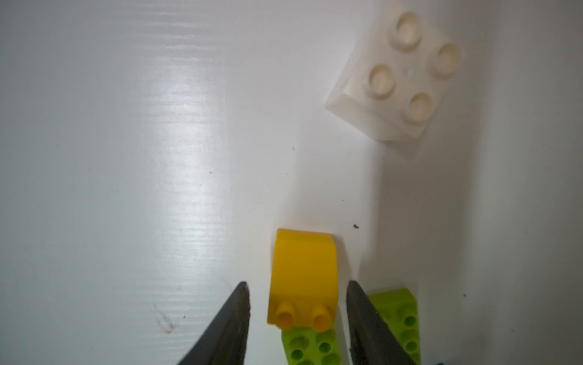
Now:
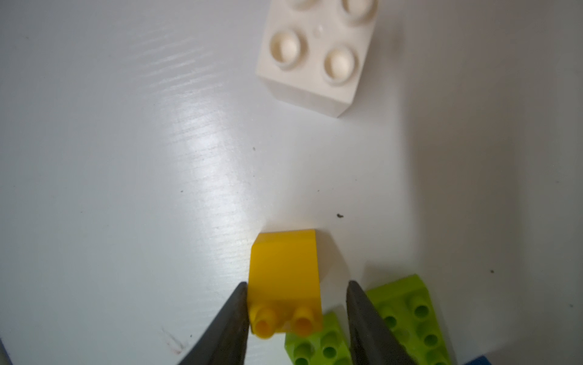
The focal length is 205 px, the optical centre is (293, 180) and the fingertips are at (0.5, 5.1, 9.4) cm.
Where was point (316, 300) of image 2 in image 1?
[333, 299]
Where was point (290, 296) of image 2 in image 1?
[308, 293]
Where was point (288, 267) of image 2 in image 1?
[310, 266]
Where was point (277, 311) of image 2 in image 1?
[297, 306]
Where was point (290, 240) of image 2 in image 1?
[311, 241]
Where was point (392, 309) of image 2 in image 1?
[386, 316]
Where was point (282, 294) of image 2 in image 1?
[302, 291]
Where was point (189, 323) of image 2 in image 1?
[185, 304]
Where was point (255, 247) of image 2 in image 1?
[278, 242]
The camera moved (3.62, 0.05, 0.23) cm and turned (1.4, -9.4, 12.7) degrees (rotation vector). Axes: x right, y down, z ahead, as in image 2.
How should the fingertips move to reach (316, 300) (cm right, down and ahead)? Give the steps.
Same point in image 1: (333, 299)
Lens distortion: small
With the camera's turn undone = (333, 299) rotated by (-1.4, 9.4, -12.7) degrees = (398, 297)
Shift in x = 398 - 316 = 82 px
Pixels from centre = 398 - 293 = 105 px
Depth = (focal length · move right - pixels from centre · move ahead) / shift = (205 · 3.62 - 105 · 0.23) / 82 = (742.1 - 24.15) / 82 = 717.95 / 82 = 8.8 cm
Right of the camera ≈ 1.0 cm
Down from the camera ≈ 4.8 cm
Offset = (right, down, depth) - fingertips = (1.0, 4.8, 8.8) - (0.5, 5.1, 9.4) = (0.5, -0.3, -0.6) cm
Between the fingers? yes
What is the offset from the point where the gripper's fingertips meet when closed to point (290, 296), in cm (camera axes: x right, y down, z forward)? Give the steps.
Same point in image 1: (308, 293)
Lens distortion: small
With the camera's turn undone = (308, 293) rotated by (-1.4, 9.4, -12.7) degrees = (369, 294)
Shift in x = 369 - 290 = 79 px
Pixels from centre = 369 - 293 = 76 px
Depth = (focal length · move right - pixels from centre · move ahead) / shift = (205 · 3.62 - 76 · 0.23) / 79 = (742.1 - 17.48) / 79 = 724.62 / 79 = 9.2 cm
Right of the camera ≈ -0.1 cm
Down from the camera ≈ 4.8 cm
Offset = (right, down, depth) - fingertips = (-0.1, 4.8, 9.2) - (0.5, 5.1, 9.4) = (-0.6, -0.3, -0.2) cm
Between the fingers? yes
